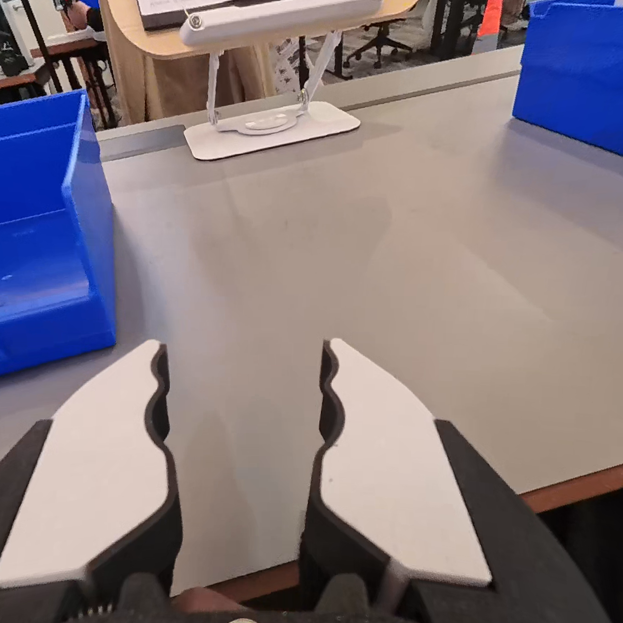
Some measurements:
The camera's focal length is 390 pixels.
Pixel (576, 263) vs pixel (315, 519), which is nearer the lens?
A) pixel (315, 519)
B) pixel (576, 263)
A)
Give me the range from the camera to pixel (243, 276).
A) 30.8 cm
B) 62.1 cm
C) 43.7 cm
A)
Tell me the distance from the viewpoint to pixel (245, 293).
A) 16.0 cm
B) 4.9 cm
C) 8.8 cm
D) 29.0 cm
D)
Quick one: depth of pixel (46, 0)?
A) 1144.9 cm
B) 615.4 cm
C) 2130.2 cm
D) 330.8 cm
D)
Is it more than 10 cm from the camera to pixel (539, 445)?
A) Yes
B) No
A)
